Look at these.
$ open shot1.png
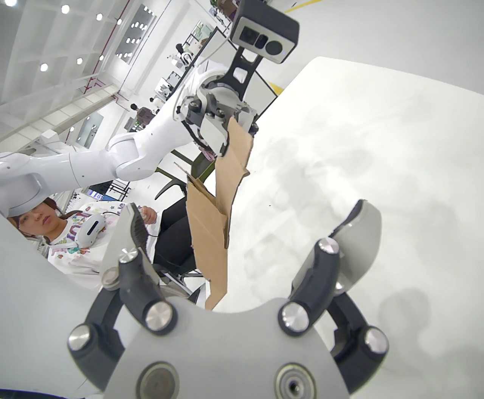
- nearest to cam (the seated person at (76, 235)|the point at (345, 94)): The point at (345, 94)
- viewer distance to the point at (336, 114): 369 mm
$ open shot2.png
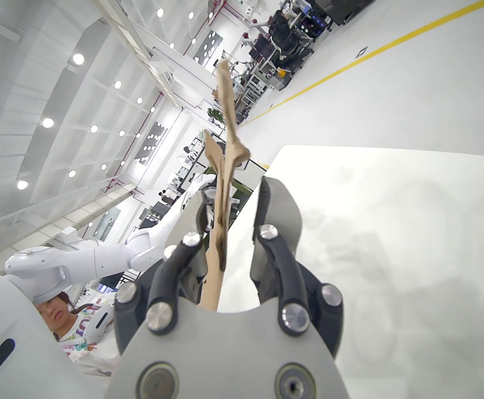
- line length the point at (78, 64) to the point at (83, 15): 867 mm
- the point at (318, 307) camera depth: 61 mm
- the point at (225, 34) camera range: 5091 mm
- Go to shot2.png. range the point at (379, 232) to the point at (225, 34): 6680 mm
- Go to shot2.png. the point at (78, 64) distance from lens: 2945 mm
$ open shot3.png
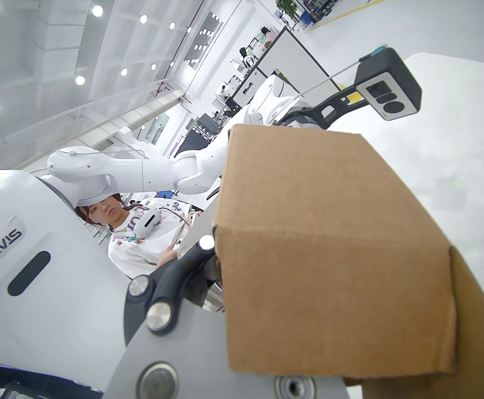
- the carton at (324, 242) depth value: 55 mm
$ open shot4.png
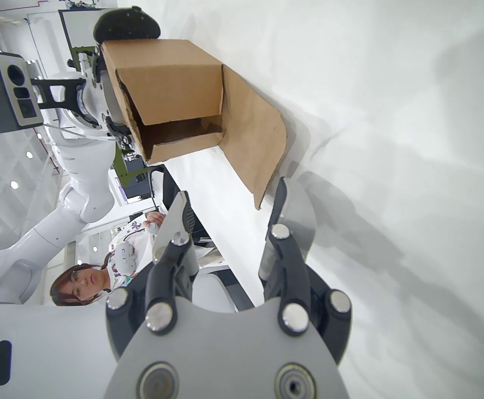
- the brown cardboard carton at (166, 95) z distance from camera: 128 mm
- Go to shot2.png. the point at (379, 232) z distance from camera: 250 mm
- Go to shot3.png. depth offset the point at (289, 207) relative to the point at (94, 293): -250 mm
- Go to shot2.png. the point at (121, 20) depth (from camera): 2656 mm
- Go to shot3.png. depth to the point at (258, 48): 3725 mm
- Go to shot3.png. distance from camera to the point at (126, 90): 5076 mm
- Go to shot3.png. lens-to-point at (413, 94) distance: 153 mm
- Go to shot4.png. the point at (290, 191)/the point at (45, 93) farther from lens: The point at (45, 93)
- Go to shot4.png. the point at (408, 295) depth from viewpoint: 76 mm
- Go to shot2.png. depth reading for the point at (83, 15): 2376 mm
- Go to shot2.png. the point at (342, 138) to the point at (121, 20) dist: 3743 mm
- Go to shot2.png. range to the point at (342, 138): 1343 mm
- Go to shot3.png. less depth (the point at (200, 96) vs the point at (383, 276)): The point at (383, 276)
